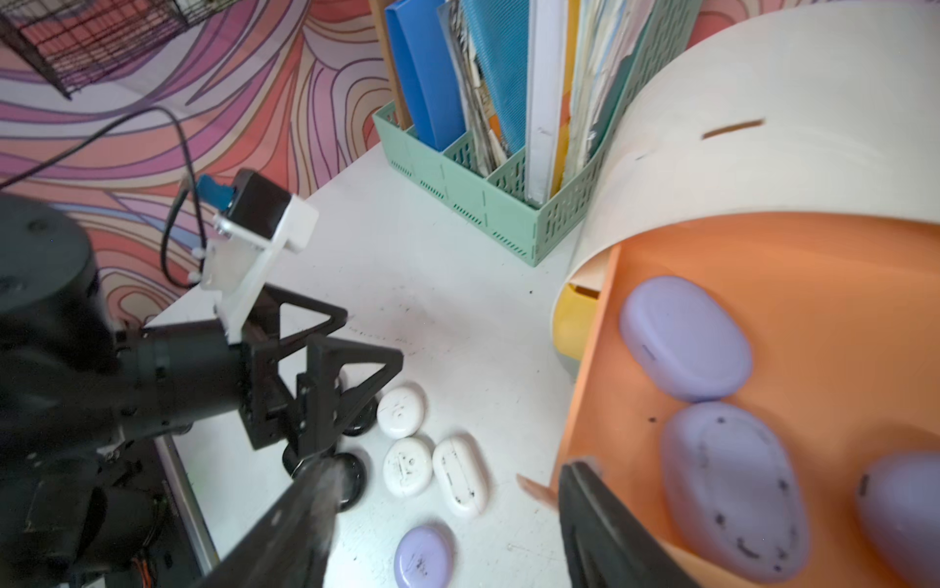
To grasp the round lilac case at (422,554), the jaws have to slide left.
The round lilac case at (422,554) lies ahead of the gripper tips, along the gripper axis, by 10 centimeters.
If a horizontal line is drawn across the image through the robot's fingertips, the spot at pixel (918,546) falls below it.
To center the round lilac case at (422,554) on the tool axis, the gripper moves 3 centimeters to the left and 23 centimeters down.
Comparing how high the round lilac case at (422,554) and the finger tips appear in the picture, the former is lower.
